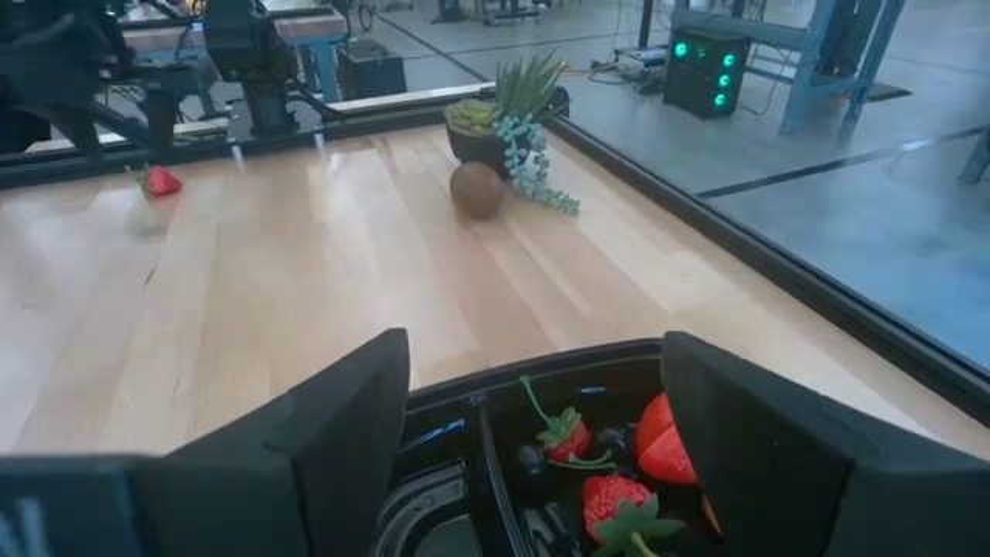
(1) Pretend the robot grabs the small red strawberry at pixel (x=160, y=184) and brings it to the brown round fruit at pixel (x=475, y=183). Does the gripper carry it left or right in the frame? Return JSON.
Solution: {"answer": "right"}
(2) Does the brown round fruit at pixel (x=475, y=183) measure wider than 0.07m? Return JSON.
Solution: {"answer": false}
